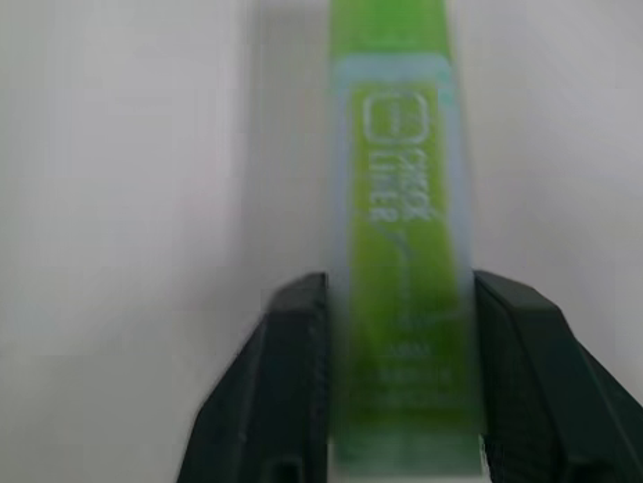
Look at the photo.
The light-green highlighter at pixel [403, 189] is at a depth of 0.09 meters.
From the lens, pixel [481, 297] is about 0.08 meters away.
The camera is separated from pixel [531, 342] by 0.07 meters.
The photo places pixel [208, 203] at a depth of 0.12 meters.
Comparing how far pixel [237, 269] and pixel [352, 374] are from the camera, the farther is pixel [237, 269].
The distance between the lens and pixel [211, 236] is 0.12 meters.
The depth of pixel [610, 405] is 0.06 meters.
